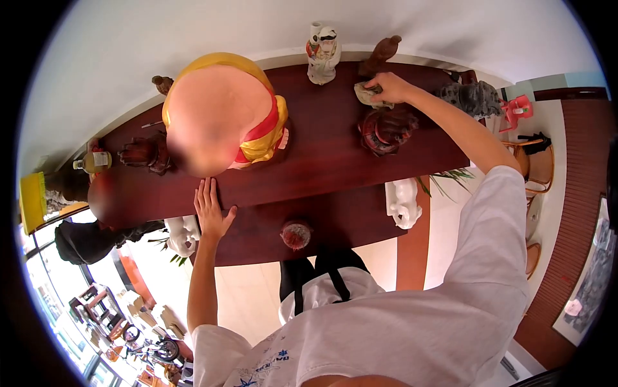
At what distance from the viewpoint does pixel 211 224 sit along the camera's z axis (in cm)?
49.5

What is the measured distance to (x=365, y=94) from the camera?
19.92 inches

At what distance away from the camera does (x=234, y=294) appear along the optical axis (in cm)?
160.7

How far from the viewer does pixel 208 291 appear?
365 millimetres

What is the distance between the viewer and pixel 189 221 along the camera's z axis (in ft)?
2.515

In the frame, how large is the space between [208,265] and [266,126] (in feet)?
1.305

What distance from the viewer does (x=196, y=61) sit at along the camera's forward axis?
0.169 meters

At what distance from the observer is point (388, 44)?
34.6 centimetres

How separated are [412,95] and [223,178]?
0.534m

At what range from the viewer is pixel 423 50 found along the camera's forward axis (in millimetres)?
455

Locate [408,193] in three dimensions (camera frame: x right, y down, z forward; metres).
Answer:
(0.328, 0.030, 0.694)

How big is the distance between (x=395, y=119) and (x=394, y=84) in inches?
3.56

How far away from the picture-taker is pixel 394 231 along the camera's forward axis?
2.859ft

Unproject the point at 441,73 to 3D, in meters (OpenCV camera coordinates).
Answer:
(0.461, -0.424, 0.562)

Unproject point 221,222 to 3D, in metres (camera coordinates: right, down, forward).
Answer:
(-0.283, 0.107, 0.512)
